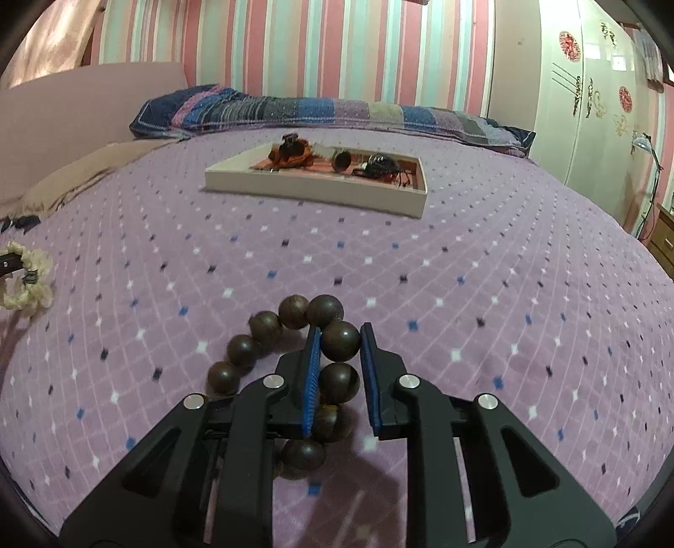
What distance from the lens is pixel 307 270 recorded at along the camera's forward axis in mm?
213

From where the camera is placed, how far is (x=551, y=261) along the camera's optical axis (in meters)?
0.252

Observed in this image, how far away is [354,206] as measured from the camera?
1.065ft

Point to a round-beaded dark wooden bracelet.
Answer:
[294,312]

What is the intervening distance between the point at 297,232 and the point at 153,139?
3.761 feet

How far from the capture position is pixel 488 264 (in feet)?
0.761

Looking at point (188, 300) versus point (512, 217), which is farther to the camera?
point (512, 217)

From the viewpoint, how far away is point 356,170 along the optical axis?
0.461 metres

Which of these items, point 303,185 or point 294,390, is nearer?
point 294,390

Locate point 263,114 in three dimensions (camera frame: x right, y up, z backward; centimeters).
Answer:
(-33.3, 70.6, -101.9)

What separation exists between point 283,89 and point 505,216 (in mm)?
1708

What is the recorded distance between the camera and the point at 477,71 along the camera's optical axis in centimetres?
127.9

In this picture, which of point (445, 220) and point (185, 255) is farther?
point (445, 220)

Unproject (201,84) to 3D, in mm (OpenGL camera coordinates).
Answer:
(-995, 1358, -1376)

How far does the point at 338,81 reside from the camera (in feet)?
4.708

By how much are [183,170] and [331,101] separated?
2.821 feet

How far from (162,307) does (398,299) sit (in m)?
0.179

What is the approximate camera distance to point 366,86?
4.756ft
